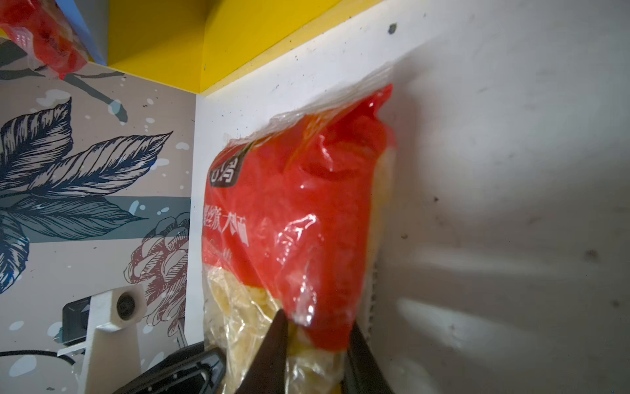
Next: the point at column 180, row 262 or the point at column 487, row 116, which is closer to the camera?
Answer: The point at column 487, row 116.
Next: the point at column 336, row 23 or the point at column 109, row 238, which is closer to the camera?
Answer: The point at column 336, row 23.
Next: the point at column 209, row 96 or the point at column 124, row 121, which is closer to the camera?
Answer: The point at column 209, row 96.
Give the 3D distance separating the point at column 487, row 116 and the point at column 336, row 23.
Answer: They're about 98mm apart.
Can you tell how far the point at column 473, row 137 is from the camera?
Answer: The camera is 73mm from the point at column 473, row 137.
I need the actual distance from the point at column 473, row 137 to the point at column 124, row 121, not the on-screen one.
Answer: The distance is about 604mm.
